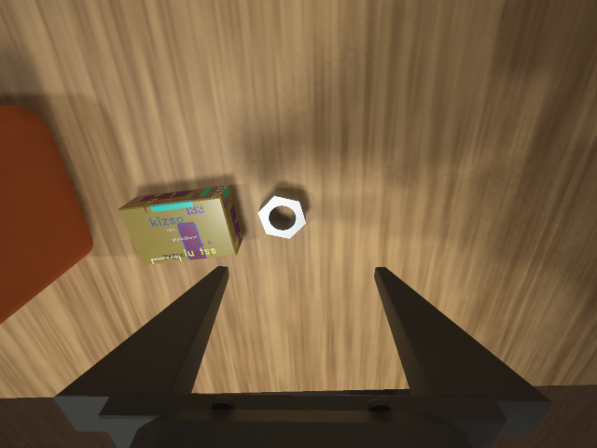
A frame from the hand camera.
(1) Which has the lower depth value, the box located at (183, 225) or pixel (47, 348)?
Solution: the box located at (183, 225)
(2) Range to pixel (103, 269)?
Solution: 20.1 cm
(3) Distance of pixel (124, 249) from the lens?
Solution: 19.4 cm
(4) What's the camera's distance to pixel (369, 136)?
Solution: 15.9 cm
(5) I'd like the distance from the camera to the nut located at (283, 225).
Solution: 17.7 cm
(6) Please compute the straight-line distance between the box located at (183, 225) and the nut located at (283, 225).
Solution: 5.9 cm
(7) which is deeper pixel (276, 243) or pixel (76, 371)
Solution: pixel (76, 371)
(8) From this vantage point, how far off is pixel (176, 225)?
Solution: 16.2 cm
